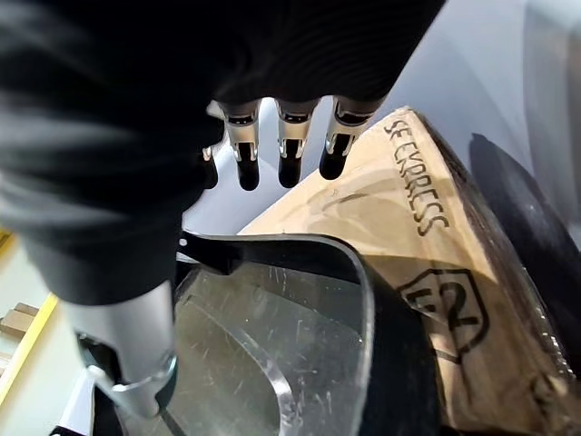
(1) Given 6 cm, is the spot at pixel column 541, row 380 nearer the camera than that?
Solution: no
